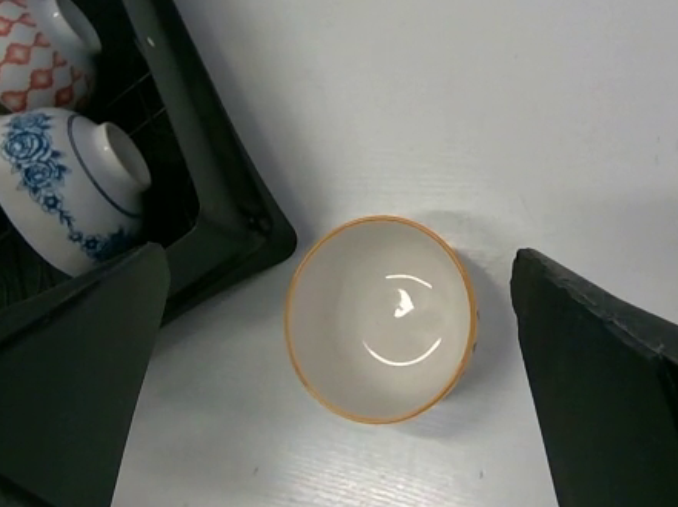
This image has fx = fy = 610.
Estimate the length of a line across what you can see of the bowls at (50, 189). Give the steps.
True size ≈ 9.1 cm
Endpoints: (5, 214), (133, 143)
Apparent size = √((133 - 5)² + (214 - 143)²) = 146 px
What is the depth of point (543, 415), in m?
0.12
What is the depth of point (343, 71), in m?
0.45
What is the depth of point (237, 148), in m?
0.41
